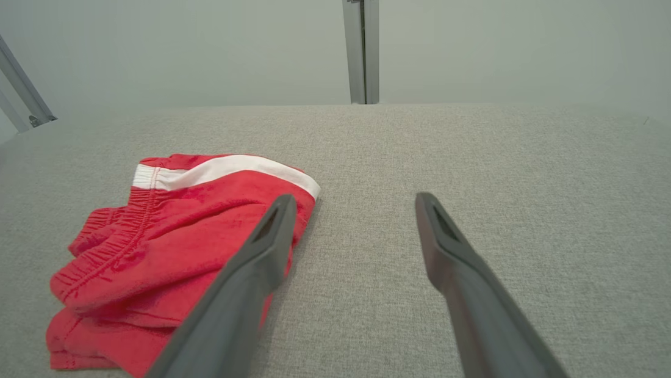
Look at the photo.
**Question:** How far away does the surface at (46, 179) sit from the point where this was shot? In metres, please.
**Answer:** about 0.367 m

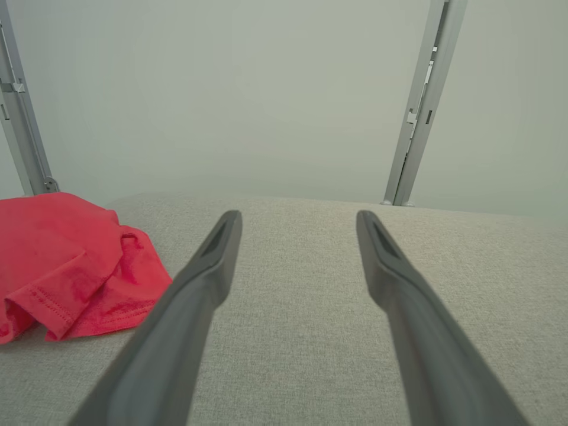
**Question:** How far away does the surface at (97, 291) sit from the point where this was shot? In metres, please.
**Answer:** about 0.272 m

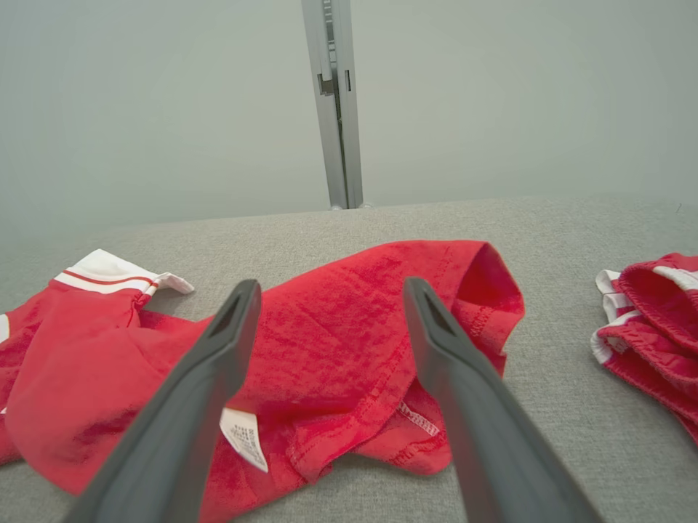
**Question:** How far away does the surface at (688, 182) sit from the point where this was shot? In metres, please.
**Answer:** about 0.705 m

